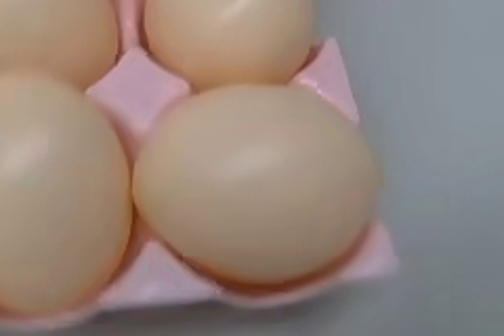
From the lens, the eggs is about 15 cm away.
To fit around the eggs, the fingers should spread 5 cm.
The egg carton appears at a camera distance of 17 cm.
